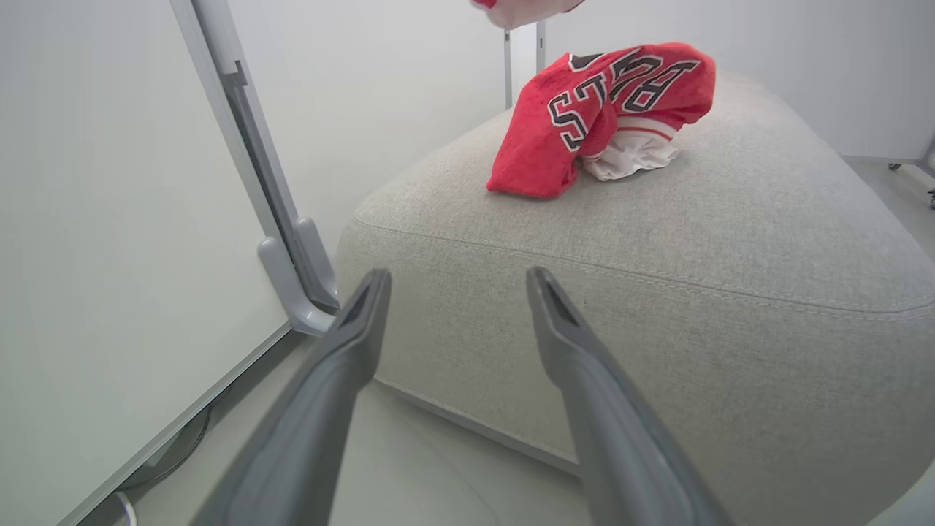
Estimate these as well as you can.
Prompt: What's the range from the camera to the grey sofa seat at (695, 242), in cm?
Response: about 26.3 centimetres

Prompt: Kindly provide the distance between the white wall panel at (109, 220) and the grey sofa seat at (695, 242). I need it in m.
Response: about 0.606 metres

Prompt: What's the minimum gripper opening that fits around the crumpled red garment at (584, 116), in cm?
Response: about 10.8 centimetres

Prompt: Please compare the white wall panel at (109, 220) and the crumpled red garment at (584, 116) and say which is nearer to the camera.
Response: the crumpled red garment

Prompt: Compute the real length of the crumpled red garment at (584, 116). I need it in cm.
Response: about 18.7 centimetres

